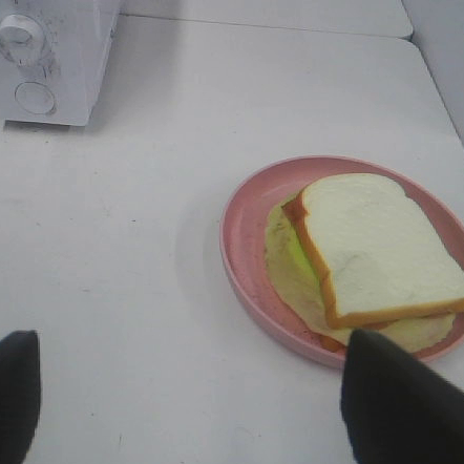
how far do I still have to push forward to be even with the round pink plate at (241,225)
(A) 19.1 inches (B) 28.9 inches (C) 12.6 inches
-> C
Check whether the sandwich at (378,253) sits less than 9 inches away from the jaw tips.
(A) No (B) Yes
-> A
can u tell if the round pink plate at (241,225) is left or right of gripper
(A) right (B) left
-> A
